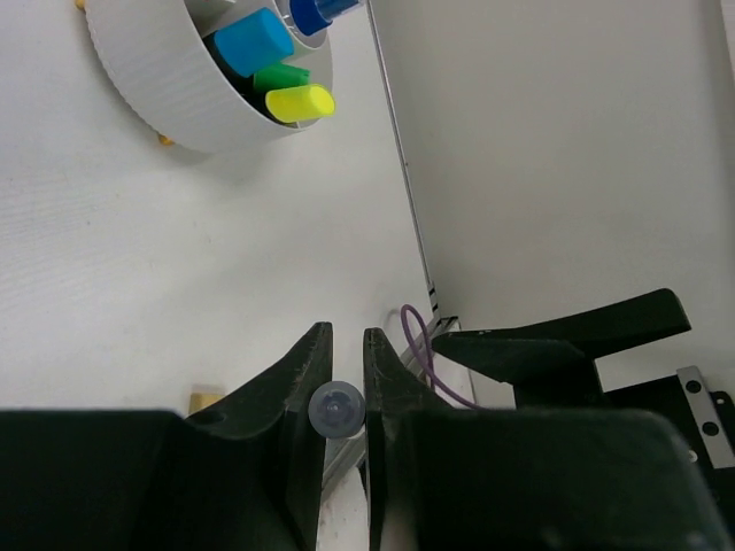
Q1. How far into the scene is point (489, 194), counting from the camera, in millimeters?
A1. 751

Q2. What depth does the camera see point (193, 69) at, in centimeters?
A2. 23.6

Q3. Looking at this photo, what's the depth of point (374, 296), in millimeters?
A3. 560

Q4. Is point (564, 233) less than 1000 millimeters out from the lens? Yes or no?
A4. yes

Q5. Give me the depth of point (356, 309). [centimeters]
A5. 52.0

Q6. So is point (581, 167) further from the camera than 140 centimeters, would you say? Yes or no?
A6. no

